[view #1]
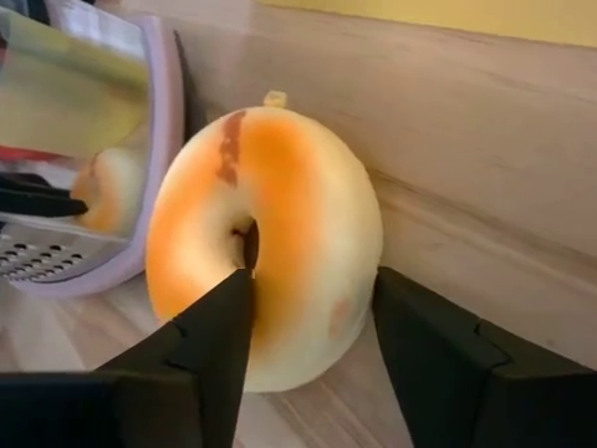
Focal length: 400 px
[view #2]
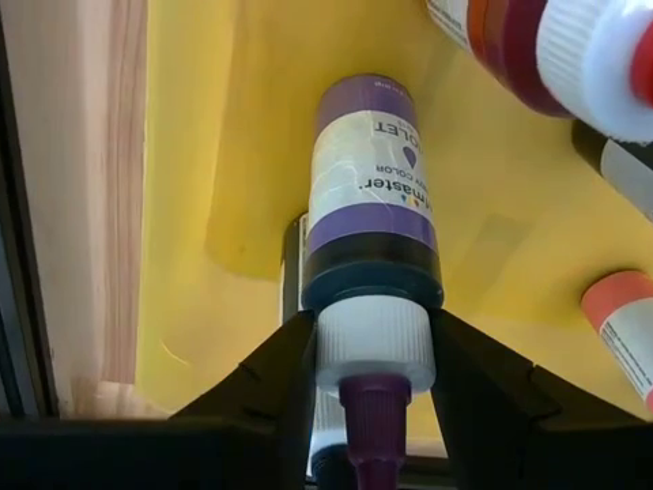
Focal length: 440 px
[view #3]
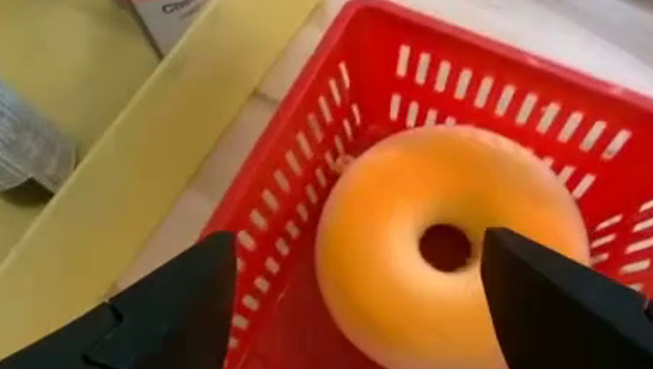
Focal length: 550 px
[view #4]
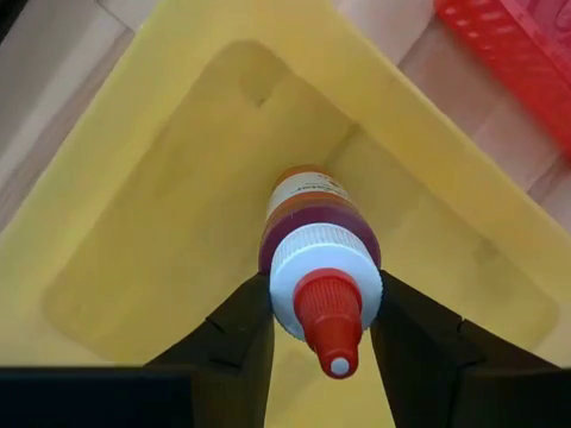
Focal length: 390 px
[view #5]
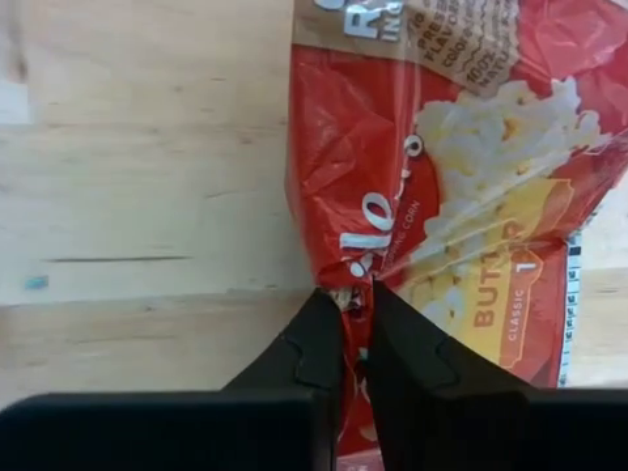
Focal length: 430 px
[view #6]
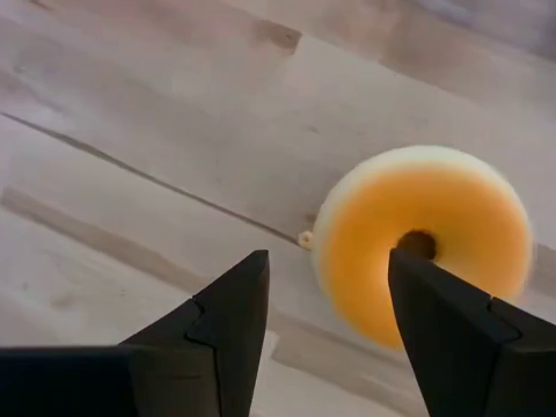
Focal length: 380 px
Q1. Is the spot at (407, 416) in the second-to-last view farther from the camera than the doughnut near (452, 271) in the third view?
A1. No

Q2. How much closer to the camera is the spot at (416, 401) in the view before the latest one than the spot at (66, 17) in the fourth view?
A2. 8.8 centimetres

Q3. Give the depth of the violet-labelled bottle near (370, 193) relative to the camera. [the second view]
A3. 11.2 centimetres

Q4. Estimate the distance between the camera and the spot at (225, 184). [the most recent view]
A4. 17.7 centimetres

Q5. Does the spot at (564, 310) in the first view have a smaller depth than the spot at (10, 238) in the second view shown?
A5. Yes

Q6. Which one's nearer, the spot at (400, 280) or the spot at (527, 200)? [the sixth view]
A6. The spot at (400, 280)

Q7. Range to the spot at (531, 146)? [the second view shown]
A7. 16.8 centimetres

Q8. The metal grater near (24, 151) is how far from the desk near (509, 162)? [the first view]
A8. 15.0 centimetres

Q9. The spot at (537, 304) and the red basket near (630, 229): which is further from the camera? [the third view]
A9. The red basket near (630, 229)

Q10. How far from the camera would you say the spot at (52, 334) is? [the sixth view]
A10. 20.2 centimetres

